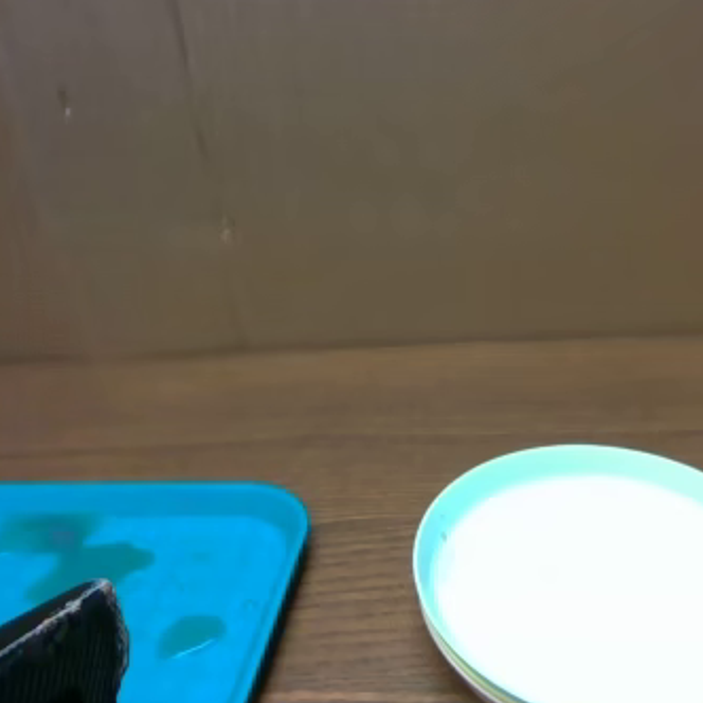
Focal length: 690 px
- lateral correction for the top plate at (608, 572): right
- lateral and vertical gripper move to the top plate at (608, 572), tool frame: right: 7.9 cm; down: 16.5 cm
